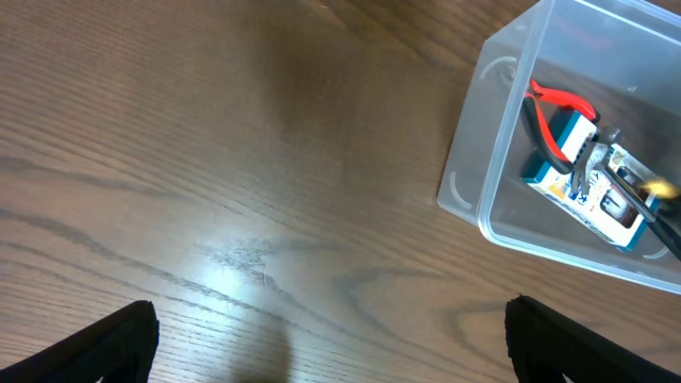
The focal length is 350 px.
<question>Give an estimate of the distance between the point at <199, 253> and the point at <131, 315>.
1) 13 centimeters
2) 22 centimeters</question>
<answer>2</answer>
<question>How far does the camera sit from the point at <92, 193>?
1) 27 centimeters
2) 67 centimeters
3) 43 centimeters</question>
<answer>1</answer>
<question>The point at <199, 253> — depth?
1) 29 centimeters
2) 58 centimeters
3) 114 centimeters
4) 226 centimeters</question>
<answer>1</answer>
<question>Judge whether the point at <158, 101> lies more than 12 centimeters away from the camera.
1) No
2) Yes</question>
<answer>2</answer>
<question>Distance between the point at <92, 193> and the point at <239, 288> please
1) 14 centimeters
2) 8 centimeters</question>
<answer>1</answer>
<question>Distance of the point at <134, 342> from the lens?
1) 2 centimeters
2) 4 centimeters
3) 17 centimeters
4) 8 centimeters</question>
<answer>4</answer>
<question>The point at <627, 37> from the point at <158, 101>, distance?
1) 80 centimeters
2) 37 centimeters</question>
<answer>2</answer>
